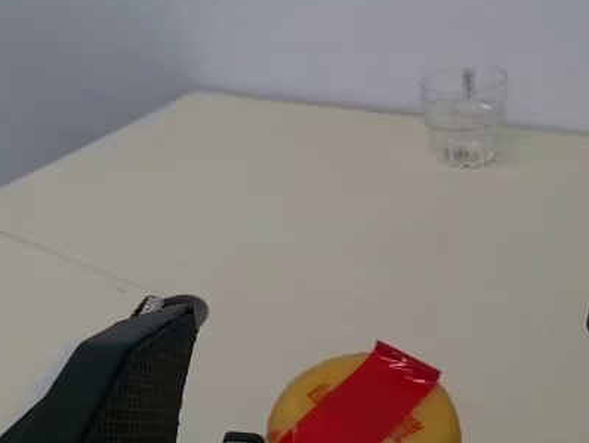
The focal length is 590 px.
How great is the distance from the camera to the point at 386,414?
0.277 feet

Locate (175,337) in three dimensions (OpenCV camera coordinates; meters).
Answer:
(-0.018, 0.018, 0.090)

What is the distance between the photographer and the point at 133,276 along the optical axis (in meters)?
0.506

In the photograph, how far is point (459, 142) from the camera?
56.5cm

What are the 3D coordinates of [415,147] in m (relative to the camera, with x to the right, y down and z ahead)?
(0.129, -0.079, 0.629)

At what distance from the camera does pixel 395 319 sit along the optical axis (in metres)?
0.396

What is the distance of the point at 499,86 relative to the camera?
1.863 ft

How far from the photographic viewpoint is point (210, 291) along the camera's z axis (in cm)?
46.4

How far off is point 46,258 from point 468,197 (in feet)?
1.298

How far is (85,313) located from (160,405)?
1.367 feet

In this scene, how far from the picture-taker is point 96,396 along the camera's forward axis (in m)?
0.067

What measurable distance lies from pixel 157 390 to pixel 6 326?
0.450 metres

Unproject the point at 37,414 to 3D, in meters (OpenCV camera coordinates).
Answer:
(-0.029, 0.022, 0.065)

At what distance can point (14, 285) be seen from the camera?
0.530 m

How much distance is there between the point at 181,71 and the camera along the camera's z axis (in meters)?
0.906
